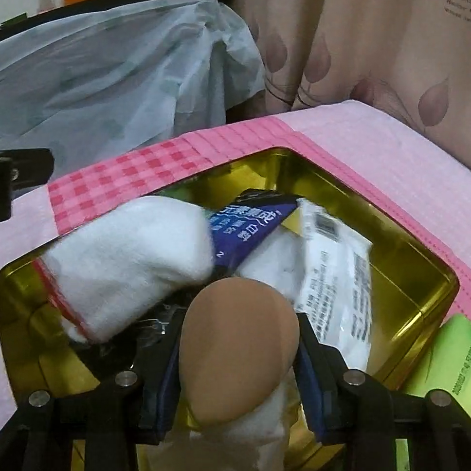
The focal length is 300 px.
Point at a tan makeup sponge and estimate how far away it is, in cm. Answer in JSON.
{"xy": [239, 332], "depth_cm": 9.7}
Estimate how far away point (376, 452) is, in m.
0.049
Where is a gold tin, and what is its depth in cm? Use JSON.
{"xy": [412, 286], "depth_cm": 18.8}
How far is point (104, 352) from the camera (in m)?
0.127
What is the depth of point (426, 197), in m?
0.286
